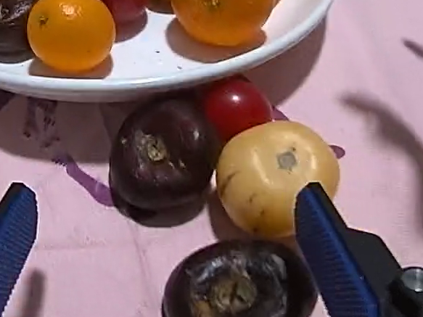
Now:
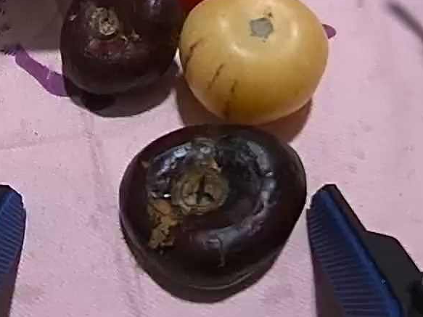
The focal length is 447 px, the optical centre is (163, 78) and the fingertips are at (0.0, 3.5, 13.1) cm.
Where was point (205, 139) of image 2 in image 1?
[238, 252]
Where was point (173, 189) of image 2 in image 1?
[211, 292]
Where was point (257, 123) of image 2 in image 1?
[279, 238]
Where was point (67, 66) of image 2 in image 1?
[116, 181]
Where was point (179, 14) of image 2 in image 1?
[217, 144]
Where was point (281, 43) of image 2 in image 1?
[302, 174]
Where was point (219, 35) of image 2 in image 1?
[252, 168]
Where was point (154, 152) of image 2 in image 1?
[195, 262]
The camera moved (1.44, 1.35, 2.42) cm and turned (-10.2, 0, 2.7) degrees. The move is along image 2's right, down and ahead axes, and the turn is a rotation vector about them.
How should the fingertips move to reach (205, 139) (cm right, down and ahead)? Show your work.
Same point in image 1: (238, 252)
Lens distortion: too large to triangulate
Depth by eye ≈ 11.1 cm
Right of the camera = (x − centre x) × depth / focal length = (205 − 163) × 11.1 / 447 = 1.0 cm
Down from the camera = (y − centre y) × depth / focal length = (139 − 78) × 11.1 / 447 = 1.5 cm
From the fingertips = (right, down, depth) − fingertips = (1.0, 1.5, 11.1) − (0.0, 3.5, 13.1) = (1.0, -2.0, -2.0) cm
Is that point where the fingertips would close? no
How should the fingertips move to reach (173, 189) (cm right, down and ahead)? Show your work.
Same point in image 1: (211, 292)
Lens distortion: too large to triangulate
Depth by eye ≈ 10.5 cm
Right of the camera = (x − centre x) × depth / focal length = (173 − 163) × 10.5 / 447 = 0.2 cm
Down from the camera = (y − centre y) × depth / focal length = (189 − 78) × 10.5 / 447 = 2.6 cm
From the fingertips = (right, down, depth) − fingertips = (0.2, 2.6, 10.5) − (0.0, 3.5, 13.1) = (0.2, -0.9, -2.6) cm
Is that point where the fingertips would close? maybe
